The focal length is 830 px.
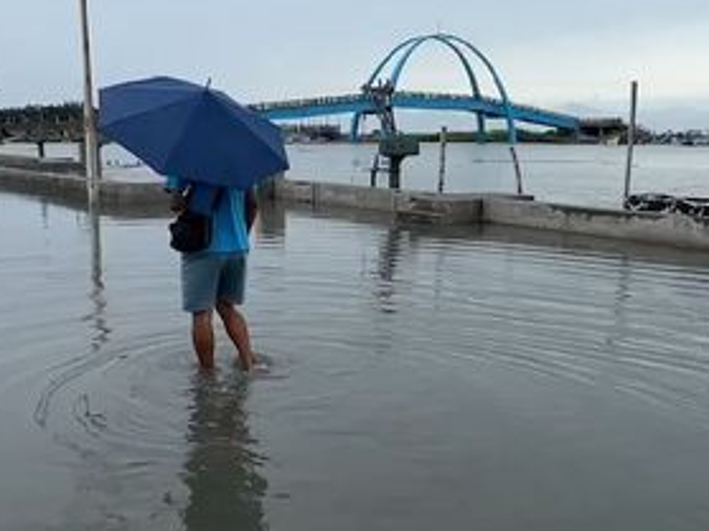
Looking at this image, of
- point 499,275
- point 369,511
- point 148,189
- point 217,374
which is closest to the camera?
point 369,511

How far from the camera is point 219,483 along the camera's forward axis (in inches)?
172

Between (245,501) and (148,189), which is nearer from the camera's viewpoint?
(245,501)

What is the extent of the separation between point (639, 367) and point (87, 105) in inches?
619

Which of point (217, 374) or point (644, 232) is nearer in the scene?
point (217, 374)

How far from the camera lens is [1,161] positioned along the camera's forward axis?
4237 centimetres

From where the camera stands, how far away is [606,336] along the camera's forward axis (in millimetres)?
7926

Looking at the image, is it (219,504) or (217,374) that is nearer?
(219,504)

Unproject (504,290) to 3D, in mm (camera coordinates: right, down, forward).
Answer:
(1790, 307, 10201)

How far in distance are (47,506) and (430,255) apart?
9.77 metres

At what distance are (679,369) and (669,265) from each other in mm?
6341

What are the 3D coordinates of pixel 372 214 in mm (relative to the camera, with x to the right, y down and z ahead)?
(394, -1213, 19952)

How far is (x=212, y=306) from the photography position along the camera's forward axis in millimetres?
5978

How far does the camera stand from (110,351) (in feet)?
22.6

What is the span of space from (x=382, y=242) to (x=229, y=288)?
8789mm

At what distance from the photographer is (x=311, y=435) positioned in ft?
16.7

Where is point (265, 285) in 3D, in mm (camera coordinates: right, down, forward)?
(-1093, 248, 10069)

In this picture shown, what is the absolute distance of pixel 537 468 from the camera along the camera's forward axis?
15.5 ft

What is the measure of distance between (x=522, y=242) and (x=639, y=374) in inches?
345

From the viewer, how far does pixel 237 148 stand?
5.60m

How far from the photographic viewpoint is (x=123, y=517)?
157 inches

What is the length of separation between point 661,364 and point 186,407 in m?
3.94

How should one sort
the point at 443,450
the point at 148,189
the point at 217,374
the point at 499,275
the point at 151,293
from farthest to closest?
the point at 148,189 → the point at 499,275 → the point at 151,293 → the point at 217,374 → the point at 443,450
